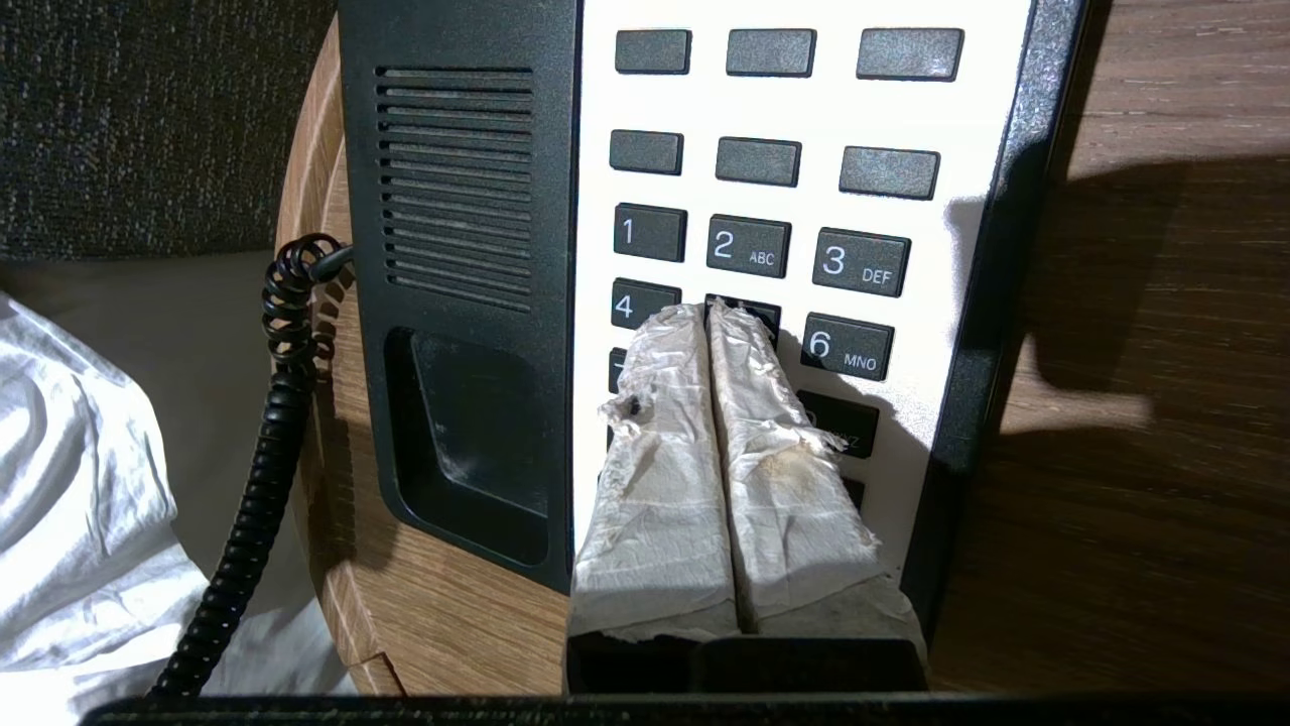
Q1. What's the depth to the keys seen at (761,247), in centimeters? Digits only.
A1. 11.6

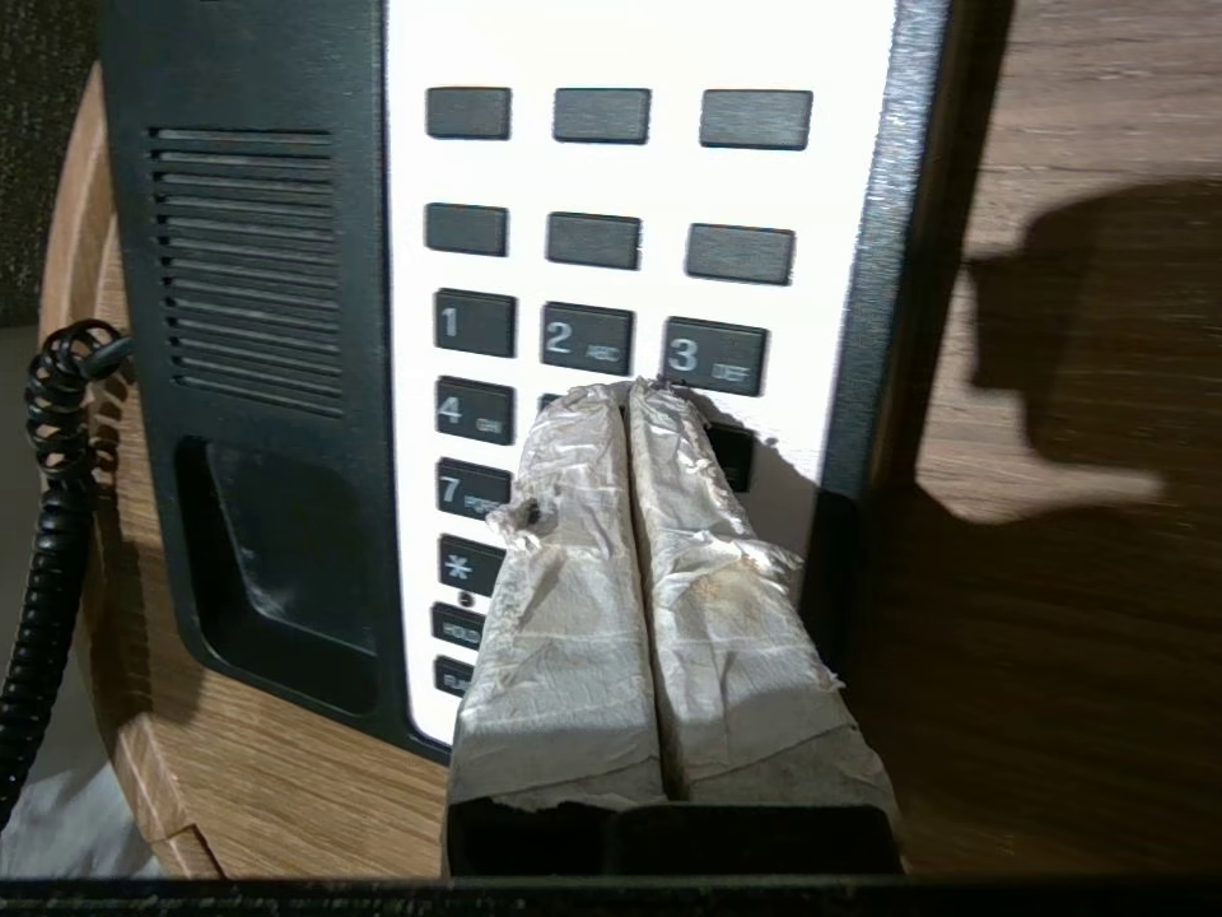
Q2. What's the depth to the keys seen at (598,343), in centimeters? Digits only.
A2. 12.6

